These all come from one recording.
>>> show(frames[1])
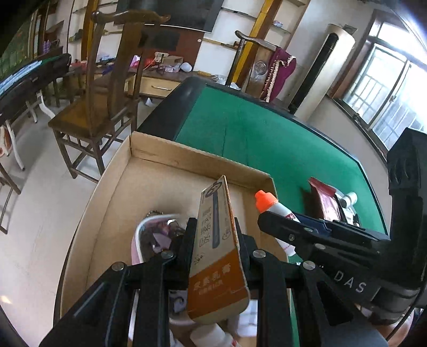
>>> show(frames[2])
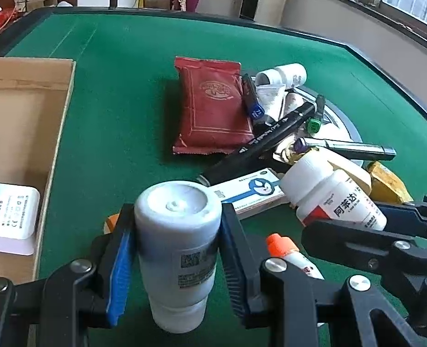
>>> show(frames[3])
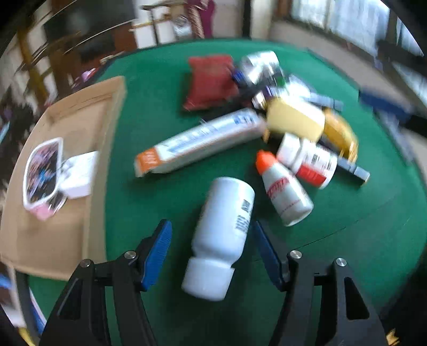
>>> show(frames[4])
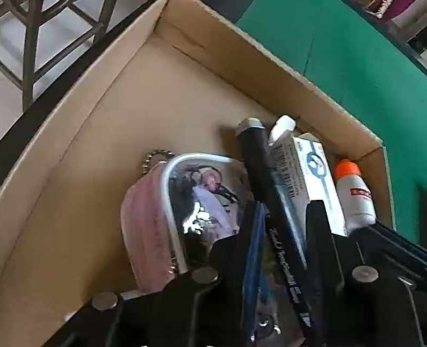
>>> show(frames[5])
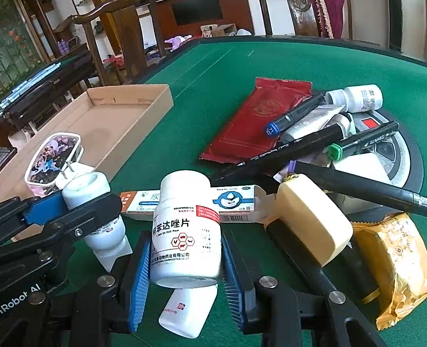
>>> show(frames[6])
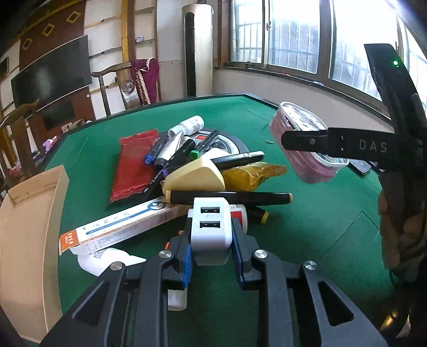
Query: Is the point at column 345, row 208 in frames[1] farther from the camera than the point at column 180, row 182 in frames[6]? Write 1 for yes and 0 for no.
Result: 1
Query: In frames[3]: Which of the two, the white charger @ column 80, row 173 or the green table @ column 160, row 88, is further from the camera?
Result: the green table
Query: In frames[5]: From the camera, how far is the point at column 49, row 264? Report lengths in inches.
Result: 3.1 in
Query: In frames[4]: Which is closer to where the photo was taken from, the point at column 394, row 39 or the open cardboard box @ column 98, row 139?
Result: the open cardboard box @ column 98, row 139
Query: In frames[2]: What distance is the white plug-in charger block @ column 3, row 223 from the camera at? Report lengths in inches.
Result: 5.1 in
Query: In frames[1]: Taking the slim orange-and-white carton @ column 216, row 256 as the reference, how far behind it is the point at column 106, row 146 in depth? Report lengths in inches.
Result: 24.1 in
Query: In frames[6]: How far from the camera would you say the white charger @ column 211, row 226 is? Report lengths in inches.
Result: 3.9 in
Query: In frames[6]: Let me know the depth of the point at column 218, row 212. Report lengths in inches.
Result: 4.2 in
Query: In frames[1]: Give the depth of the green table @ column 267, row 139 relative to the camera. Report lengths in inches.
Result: 14.7 in
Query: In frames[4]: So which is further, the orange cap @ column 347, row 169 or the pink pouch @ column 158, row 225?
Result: the orange cap
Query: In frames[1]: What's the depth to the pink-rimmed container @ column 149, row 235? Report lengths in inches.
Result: 4.8 in
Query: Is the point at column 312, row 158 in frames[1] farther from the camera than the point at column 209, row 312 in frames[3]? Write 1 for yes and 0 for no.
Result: 1
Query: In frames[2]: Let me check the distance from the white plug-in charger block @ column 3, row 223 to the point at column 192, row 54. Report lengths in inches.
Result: 15.3 in
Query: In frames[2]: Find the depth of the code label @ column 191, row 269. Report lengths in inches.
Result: 4.0 in
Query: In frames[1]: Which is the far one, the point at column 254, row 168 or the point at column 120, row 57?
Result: the point at column 120, row 57
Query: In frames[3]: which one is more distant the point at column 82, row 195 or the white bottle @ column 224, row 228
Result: the point at column 82, row 195
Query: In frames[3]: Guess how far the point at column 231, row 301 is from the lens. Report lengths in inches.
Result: 4.0 in
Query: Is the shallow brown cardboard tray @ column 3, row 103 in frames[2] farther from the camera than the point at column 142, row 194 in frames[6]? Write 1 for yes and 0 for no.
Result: 1
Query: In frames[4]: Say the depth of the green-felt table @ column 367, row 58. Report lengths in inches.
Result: 16.1 in
